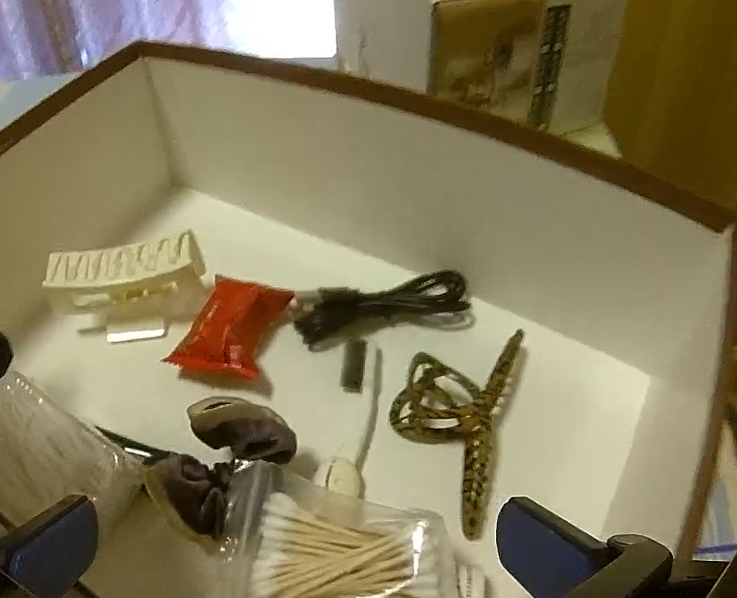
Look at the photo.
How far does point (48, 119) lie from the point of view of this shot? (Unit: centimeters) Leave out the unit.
29.5
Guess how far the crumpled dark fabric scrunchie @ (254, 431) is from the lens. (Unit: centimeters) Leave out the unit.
24.1
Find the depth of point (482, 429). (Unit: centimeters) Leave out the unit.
28.3
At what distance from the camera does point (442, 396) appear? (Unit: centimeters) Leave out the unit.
29.4
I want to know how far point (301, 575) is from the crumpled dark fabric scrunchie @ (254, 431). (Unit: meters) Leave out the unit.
0.064
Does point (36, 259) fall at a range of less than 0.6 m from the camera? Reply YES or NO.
YES.
